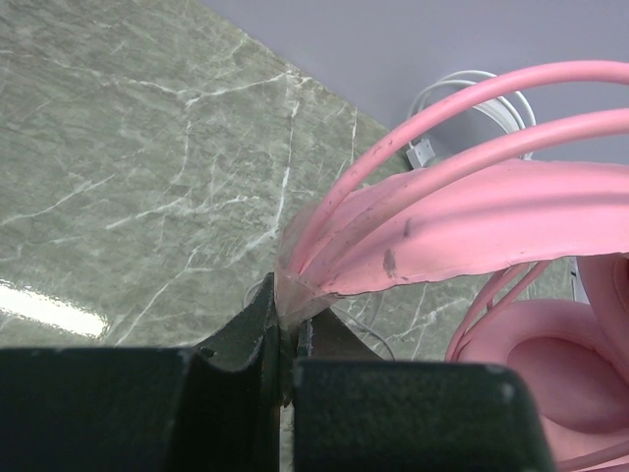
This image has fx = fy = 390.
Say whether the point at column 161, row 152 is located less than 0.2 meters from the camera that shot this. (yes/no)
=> No
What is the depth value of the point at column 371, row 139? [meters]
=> 0.599
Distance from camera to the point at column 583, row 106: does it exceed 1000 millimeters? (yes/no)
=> No
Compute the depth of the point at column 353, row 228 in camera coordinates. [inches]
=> 3.9
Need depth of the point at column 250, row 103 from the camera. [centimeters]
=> 50.1
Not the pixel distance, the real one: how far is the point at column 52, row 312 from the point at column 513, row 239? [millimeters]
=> 363
